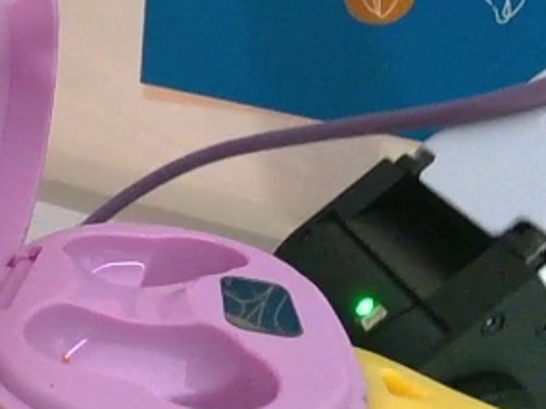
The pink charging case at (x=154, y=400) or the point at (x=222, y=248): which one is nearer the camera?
pink charging case at (x=154, y=400)

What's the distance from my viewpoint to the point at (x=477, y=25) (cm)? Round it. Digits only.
68

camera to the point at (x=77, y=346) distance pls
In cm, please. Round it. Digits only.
8

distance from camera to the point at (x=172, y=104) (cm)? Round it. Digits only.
79

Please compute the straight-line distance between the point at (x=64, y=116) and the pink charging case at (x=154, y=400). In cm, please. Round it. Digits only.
81

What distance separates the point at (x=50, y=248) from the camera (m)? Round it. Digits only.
0.09

